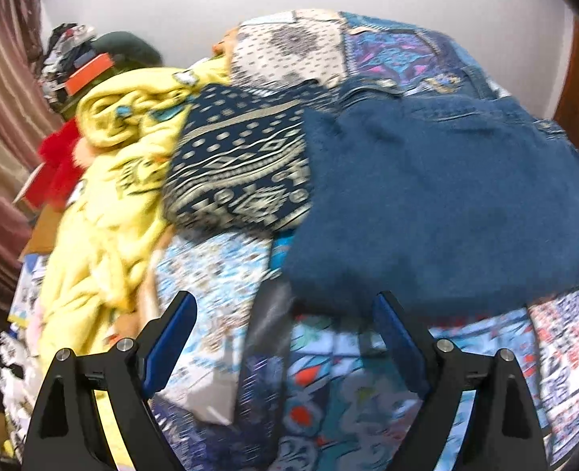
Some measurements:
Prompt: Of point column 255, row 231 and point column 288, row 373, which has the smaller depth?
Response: Point column 288, row 373.

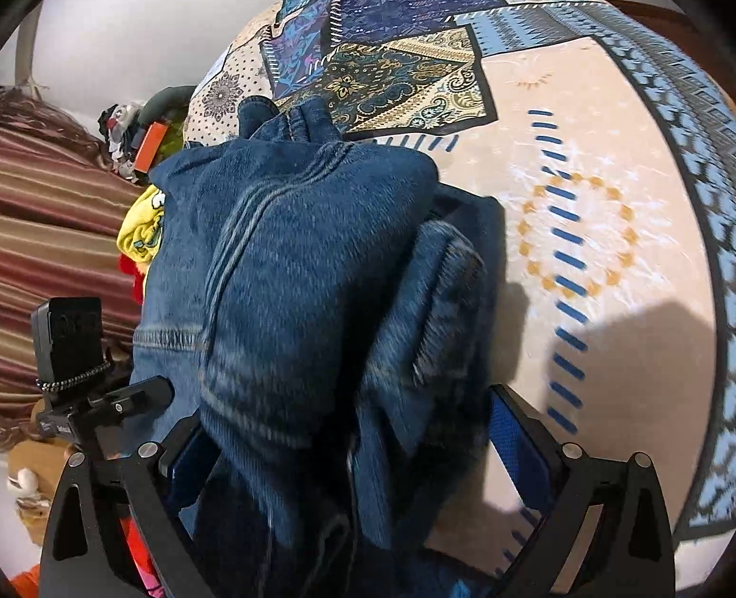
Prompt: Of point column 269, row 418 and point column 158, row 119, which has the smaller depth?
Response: Point column 269, row 418.

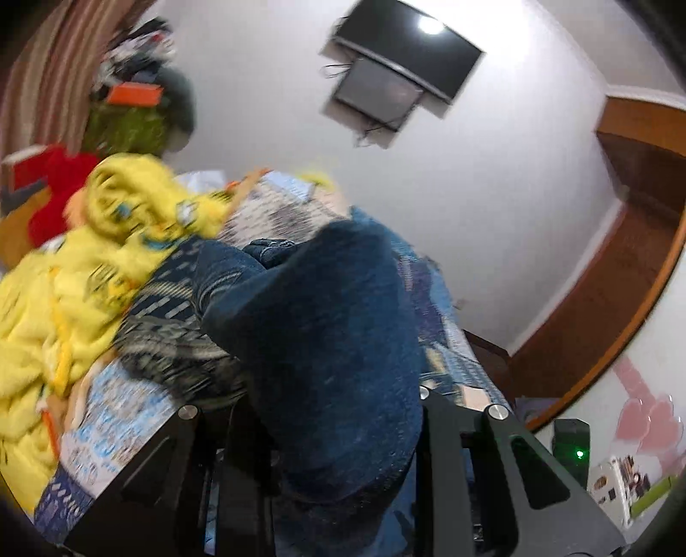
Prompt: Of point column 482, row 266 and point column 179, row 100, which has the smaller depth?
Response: Point column 179, row 100.

